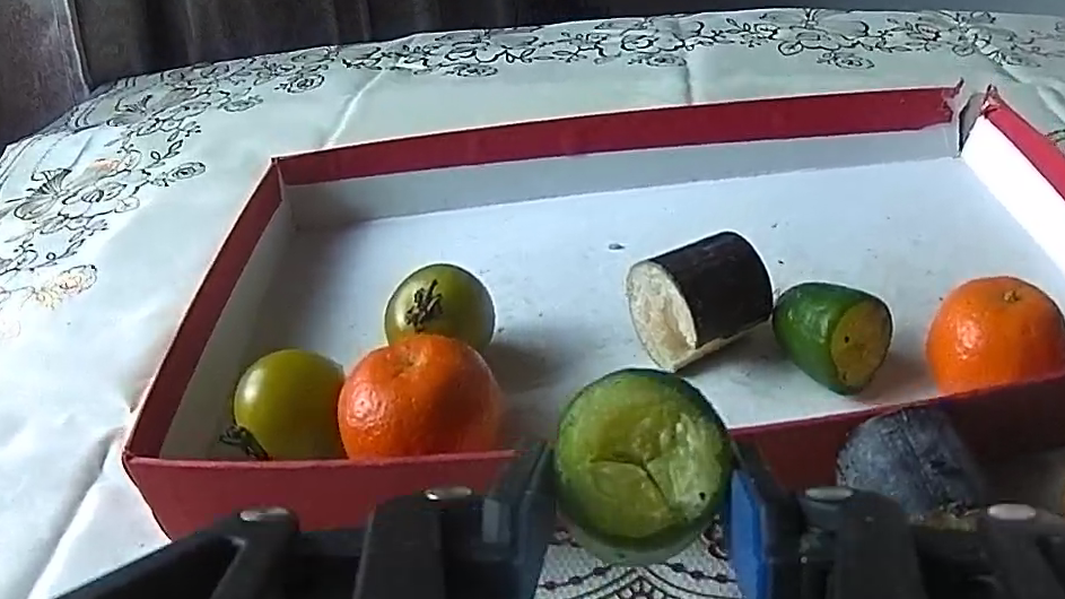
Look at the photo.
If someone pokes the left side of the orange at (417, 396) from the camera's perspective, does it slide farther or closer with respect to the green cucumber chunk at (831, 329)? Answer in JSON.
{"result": "closer"}
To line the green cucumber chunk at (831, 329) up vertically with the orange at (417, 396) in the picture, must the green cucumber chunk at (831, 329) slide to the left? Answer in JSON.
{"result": "yes"}
